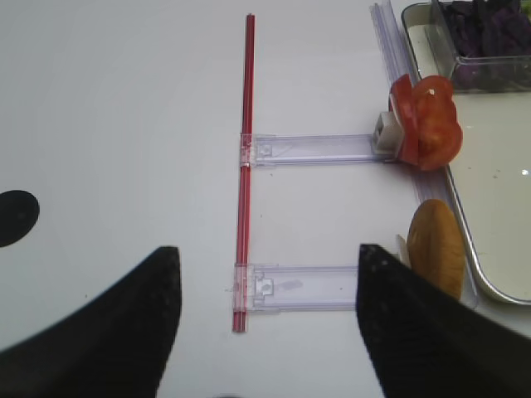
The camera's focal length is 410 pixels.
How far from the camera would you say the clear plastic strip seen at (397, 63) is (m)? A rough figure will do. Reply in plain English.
The image puts the clear plastic strip seen at (397, 63) at a depth of 0.47 metres.
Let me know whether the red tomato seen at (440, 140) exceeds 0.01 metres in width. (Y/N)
Y
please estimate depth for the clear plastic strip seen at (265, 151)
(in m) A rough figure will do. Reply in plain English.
The range from the camera to the clear plastic strip seen at (265, 151) is 0.41 metres.
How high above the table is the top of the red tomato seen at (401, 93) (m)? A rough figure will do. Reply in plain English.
The top of the red tomato seen at (401, 93) is 0.06 metres above the table.
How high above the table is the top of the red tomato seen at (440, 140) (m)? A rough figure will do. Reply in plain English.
Measured up from the table, the highest point of the red tomato seen at (440, 140) is at 0.05 metres.
